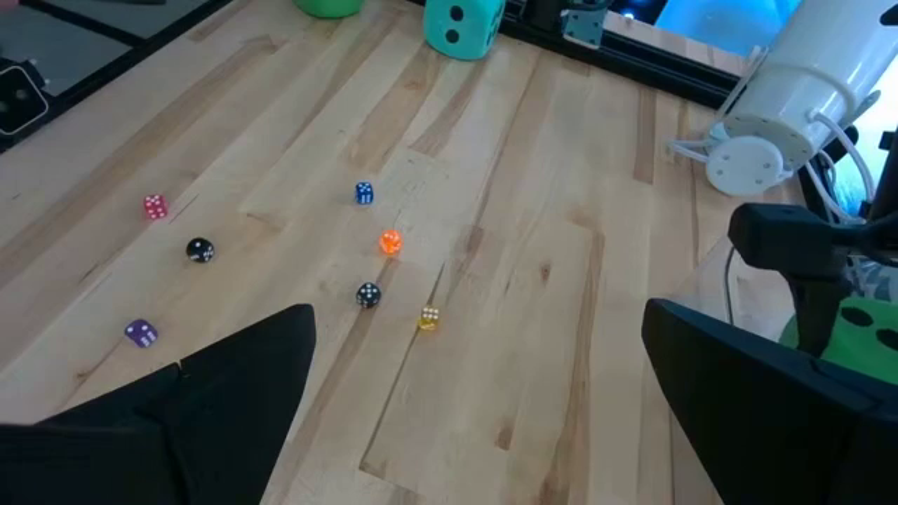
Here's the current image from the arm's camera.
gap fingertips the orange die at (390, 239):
27 centimeters
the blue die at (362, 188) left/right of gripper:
Left
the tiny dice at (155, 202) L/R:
Left
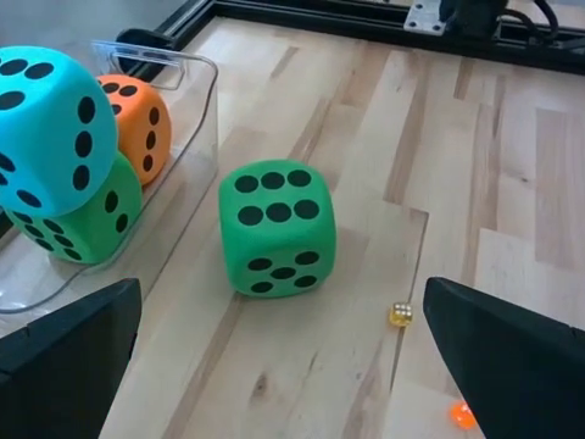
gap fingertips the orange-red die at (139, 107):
28 centimeters
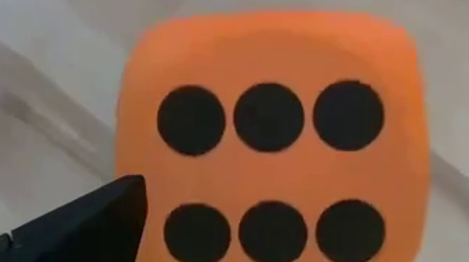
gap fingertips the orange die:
2 centimeters
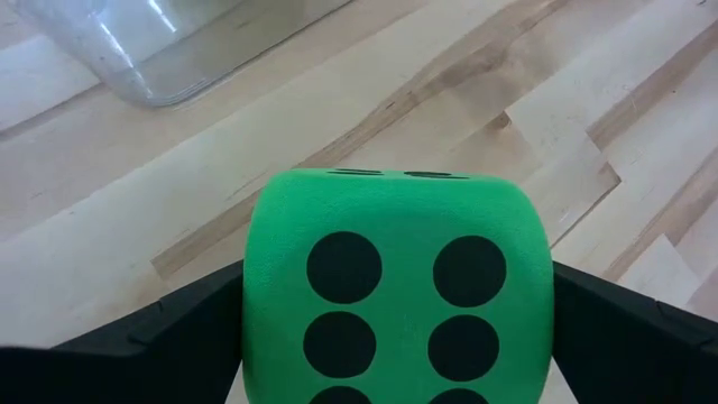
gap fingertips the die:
3 centimeters
